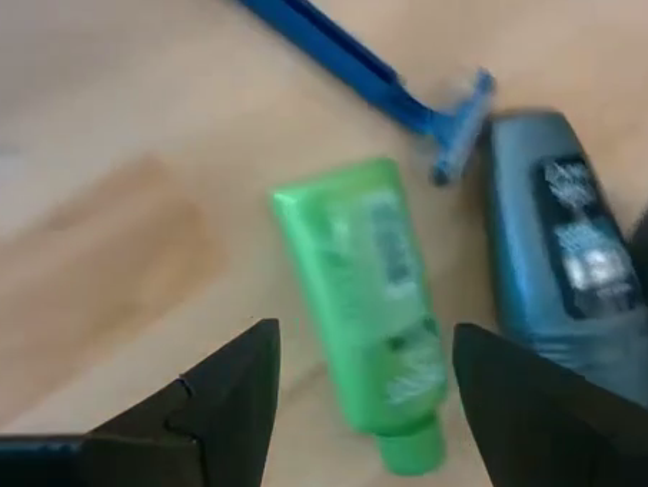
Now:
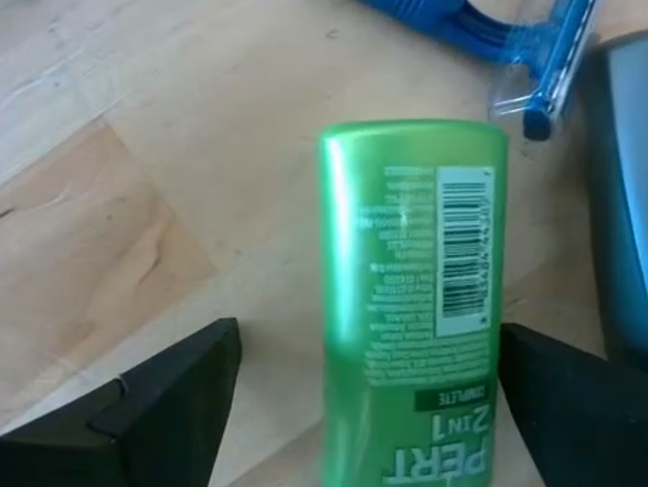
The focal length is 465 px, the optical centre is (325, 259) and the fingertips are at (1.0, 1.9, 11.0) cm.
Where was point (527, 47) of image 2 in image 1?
[441, 126]
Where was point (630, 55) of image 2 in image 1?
[505, 127]
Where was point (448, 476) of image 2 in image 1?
[422, 387]
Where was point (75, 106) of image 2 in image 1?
[130, 143]
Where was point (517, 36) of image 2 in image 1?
[436, 118]
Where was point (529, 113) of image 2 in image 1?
[434, 168]
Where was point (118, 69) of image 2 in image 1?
[162, 121]
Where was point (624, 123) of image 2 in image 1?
[501, 170]
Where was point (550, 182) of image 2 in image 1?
[457, 209]
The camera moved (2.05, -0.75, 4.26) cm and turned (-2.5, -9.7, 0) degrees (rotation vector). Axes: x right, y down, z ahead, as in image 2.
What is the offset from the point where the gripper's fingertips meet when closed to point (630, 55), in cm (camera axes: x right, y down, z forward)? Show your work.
Match in image 1: (505, 127)
Lens distortion: small
Corrected for the turn = (505, 127) rotated by (2.5, 9.7, 0) degrees = (606, 92)
Parallax in y = 92 − 55 = 37 px
Pixels from centre = 92 − 259 = -167 px
Depth = (focal length × move down − pixels from centre × move ahead) ÷ parallax = (465 × (-0.75) − (-167) × 4.26) ÷ 37 = (-348.75 − (-711.42)) ÷ 37 = 362.67 ÷ 37 = 9.8 cm
Right of the camera = (x − centre x) × depth ÷ focal length = (630 − 325) × 9.8 ÷ 465 = 6.4 cm
Down from the camera = (y − centre y) × depth ÷ focal length = (55 − 259) × 9.8 ÷ 465 = -4.3 cm
From the fingertips = (right, down, depth) − fingertips = (6.4, -4.3, 9.8) − (1.0, 1.9, 11.0) = (5.4, -6.2, -1.2) cm
Would closing now pinch that exact spot? no
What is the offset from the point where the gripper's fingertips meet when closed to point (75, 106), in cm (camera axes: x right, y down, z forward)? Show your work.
Match in image 1: (130, 143)
Lens distortion: small
Corrected for the turn = (130, 143) rotated by (2.5, 9.7, 0) degrees = (216, 128)
Parallax in x = 216 − 75 = 141 px
Pixels from centre = 216 − 325 = -109 px
Depth = (focal length × move right − pixels from centre × move ahead) ÷ parallax = (465 × 2.05 − (-109) × 4.26) ÷ 141 = (953.25 − (-464.34)) ÷ 141 = 1417.59 ÷ 141 = 10.1 cm
Right of the camera = (x − centre x) × depth ÷ focal length = (75 − 325) × 10.1 ÷ 465 = -5.4 cm
Down from the camera = (y − centre y) × depth ÷ focal length = (106 − 259) × 10.1 ÷ 465 = -3.3 cm
From the fingertips = (right, down, depth) − fingertips = (-5.4, -3.3, 10.1) − (1.0, 1.9, 11.0) = (-6.4, -5.2, -0.9) cm
Would closing now pinch that exact spot? no
